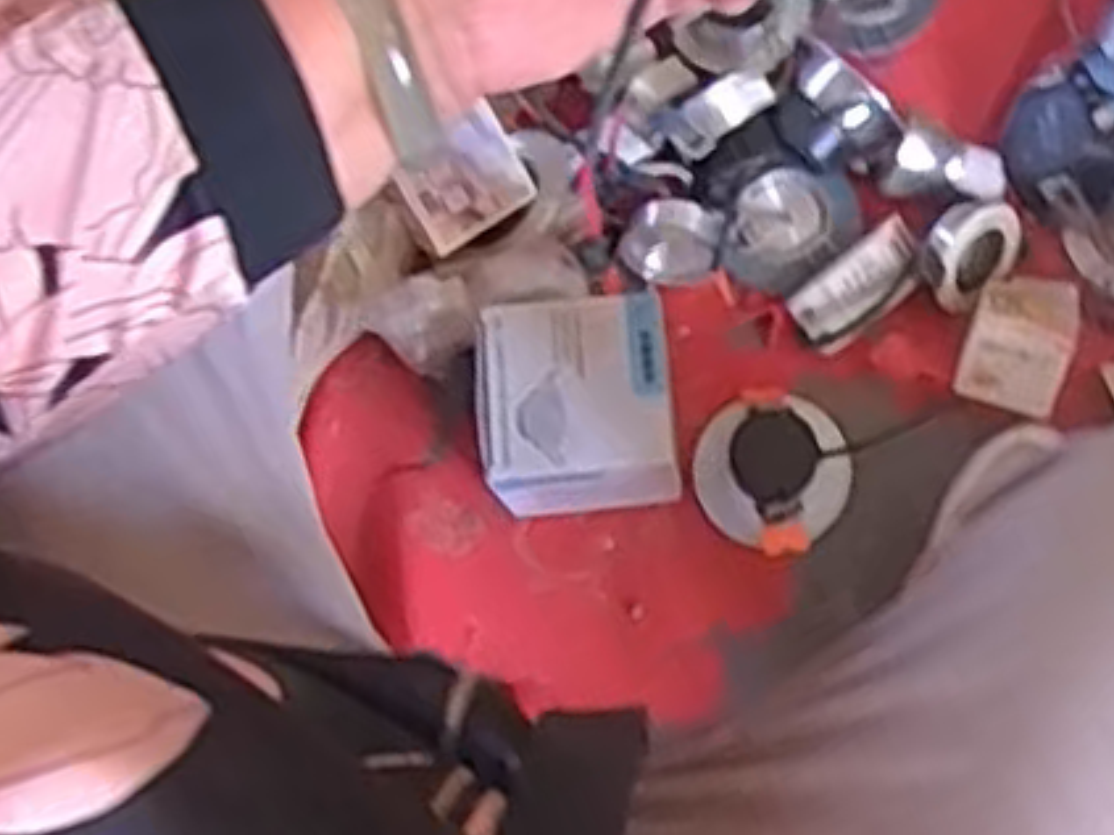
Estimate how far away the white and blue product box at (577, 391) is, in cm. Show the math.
Opposite edges: (579, 296), (577, 516)
Physical size ≈ 11.9 cm
Size in pixels = √((579 − 577)² + (516 − 296)²) = 220 px
Focal length ≈ 1550 px
Depth = focal length × physical size ÷ size in pixels = 1550 × 11.9 ÷ 220 = 83.8 cm
